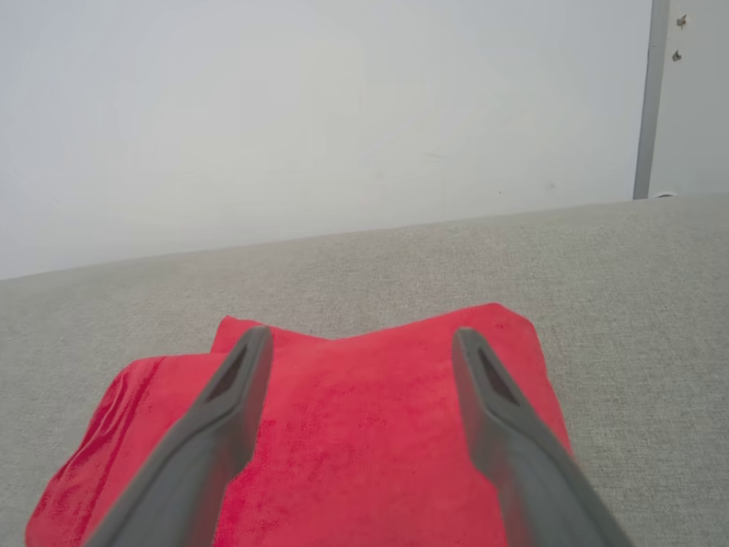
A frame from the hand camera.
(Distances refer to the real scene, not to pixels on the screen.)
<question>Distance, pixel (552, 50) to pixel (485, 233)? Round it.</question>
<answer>27 centimetres</answer>
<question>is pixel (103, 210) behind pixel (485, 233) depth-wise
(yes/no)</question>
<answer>Yes</answer>
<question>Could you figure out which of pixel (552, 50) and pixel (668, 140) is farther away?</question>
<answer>Pixel (668, 140)</answer>
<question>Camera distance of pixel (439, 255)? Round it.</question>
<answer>38 centimetres</answer>
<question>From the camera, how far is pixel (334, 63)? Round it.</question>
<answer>55 centimetres</answer>
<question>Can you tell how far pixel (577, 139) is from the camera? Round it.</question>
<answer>56 centimetres</answer>
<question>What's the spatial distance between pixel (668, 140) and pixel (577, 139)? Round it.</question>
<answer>16 centimetres</answer>
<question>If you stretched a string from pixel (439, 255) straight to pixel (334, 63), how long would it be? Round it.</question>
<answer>32 centimetres</answer>
